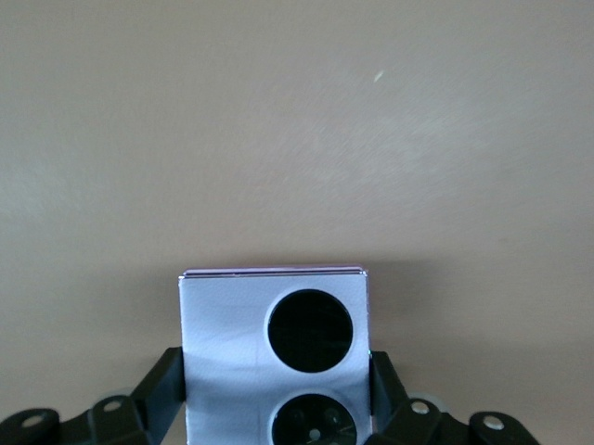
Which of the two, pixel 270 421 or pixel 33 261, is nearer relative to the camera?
pixel 270 421

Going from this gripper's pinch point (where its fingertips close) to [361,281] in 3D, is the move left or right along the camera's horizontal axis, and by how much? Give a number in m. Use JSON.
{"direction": "right", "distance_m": 0.034}

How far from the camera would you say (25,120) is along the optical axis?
0.186 metres

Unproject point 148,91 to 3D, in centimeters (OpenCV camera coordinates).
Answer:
(-7.6, -6.8, 18.1)

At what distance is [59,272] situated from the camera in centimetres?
18.7

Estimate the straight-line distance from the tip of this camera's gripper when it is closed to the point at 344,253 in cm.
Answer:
6.0

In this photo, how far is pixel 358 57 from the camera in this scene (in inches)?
6.79

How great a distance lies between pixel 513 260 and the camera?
0.169 metres

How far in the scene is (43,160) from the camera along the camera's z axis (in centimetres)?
18.6

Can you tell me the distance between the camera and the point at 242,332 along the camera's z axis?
137mm

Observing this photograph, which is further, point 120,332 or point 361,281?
point 120,332

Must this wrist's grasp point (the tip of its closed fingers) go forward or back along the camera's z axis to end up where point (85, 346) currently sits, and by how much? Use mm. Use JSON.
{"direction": "forward", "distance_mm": 22}

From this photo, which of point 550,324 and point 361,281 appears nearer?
point 361,281

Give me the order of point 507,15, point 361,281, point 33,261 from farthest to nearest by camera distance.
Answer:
point 33,261 → point 507,15 → point 361,281

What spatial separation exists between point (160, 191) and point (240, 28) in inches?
3.56

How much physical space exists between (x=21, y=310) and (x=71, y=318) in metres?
0.028

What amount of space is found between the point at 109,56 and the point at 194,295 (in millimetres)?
134

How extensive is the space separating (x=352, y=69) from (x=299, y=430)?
0.160 meters

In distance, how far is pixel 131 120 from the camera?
0.596 feet

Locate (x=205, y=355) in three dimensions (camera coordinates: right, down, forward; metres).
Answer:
(-0.036, 0.049, 0.137)

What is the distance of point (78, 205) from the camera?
0.607ft

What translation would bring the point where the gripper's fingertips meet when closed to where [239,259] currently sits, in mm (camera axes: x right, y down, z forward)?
(-20, -46, 15)

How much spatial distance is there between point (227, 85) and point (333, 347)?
13.2 centimetres

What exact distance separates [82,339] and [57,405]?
0.126ft

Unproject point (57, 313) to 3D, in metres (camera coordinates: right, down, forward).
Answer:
(-0.128, 0.046, 0.187)

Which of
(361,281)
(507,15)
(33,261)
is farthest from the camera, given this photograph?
(33,261)

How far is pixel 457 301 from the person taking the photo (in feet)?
0.564
